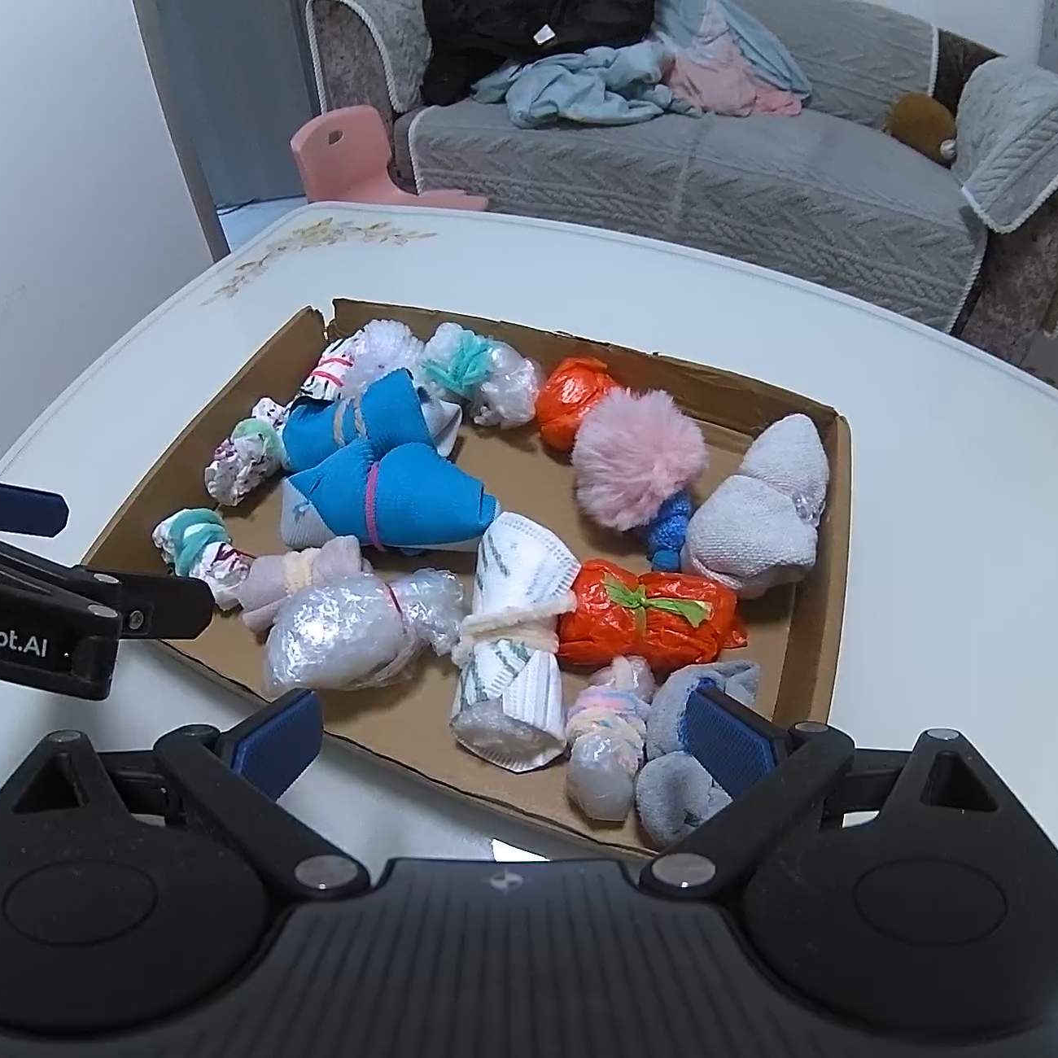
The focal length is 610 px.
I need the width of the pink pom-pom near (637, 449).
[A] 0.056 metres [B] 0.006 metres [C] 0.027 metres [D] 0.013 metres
[A] 0.056 metres
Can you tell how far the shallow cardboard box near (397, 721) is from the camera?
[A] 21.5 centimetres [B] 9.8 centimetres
[A] 21.5 centimetres
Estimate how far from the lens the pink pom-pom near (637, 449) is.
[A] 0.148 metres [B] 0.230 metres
[B] 0.230 metres
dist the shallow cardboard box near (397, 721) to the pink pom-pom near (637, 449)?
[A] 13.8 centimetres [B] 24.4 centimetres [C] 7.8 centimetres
[A] 13.8 centimetres
